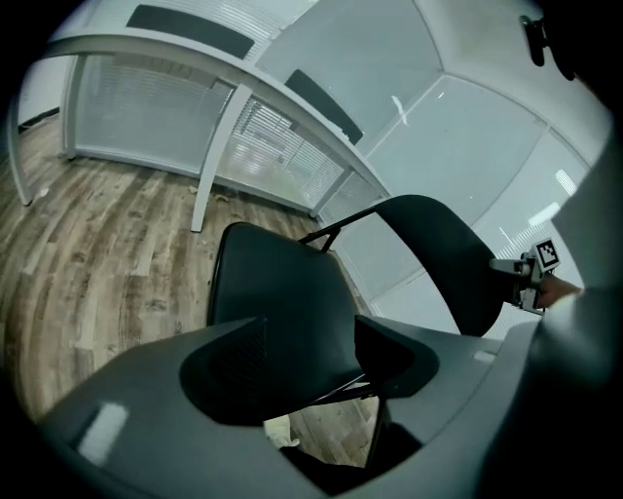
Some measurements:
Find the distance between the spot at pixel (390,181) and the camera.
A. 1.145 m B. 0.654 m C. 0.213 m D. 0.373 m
A.
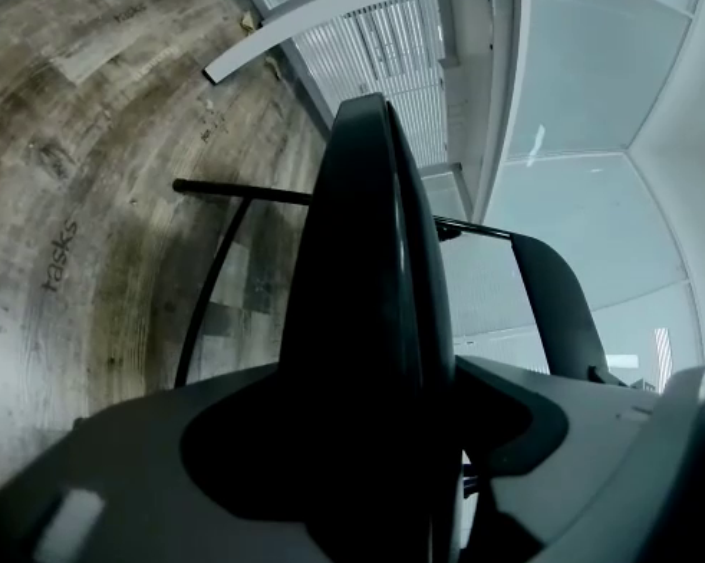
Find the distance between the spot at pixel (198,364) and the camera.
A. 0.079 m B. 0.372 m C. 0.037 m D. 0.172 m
B.
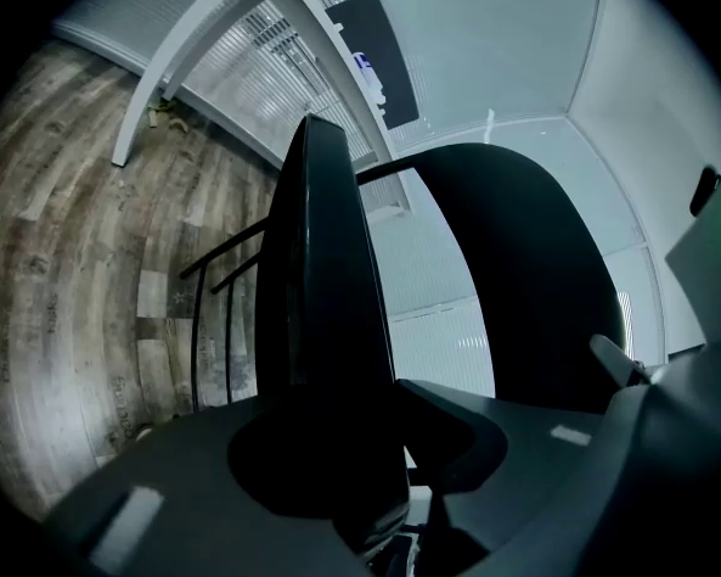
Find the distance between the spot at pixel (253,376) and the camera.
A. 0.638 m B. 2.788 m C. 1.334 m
A.
